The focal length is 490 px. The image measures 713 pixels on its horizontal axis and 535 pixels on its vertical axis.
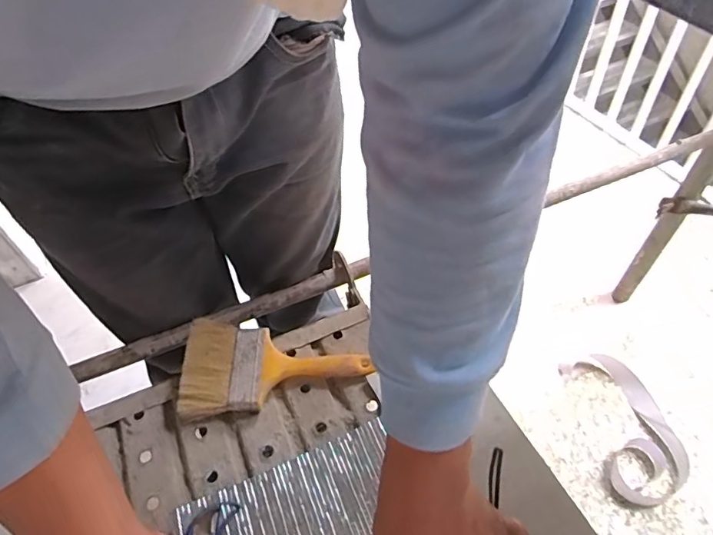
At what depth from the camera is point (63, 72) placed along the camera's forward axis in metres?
0.225

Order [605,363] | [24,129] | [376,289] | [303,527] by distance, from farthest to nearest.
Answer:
[605,363]
[303,527]
[24,129]
[376,289]

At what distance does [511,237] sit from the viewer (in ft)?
0.792

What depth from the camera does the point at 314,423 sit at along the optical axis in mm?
526

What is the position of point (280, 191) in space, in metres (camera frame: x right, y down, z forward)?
(-0.079, -0.079, 0.510)

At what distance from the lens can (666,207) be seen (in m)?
0.965

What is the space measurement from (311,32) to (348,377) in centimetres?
35.0

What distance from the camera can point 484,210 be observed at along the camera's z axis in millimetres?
231

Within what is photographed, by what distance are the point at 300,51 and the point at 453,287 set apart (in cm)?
27.2

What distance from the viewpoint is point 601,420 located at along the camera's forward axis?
3.393 feet

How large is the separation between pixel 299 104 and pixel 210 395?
313 mm

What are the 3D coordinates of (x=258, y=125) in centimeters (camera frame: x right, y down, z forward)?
(-9.0, -13.0, 45.0)

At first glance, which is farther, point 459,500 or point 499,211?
point 459,500

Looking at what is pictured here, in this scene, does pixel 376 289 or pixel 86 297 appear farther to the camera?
pixel 86 297

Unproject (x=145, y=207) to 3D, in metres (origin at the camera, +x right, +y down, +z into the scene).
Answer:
(-0.196, -0.056, 0.457)

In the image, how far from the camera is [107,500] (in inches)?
12.38

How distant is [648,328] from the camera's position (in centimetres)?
116.4

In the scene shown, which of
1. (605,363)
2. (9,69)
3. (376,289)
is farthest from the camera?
(605,363)

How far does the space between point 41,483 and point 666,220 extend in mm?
1116

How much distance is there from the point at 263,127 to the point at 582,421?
91.3 centimetres

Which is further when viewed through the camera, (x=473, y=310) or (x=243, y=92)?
(x=243, y=92)

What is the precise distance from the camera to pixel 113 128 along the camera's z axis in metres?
0.399

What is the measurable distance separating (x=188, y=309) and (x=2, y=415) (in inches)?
13.83
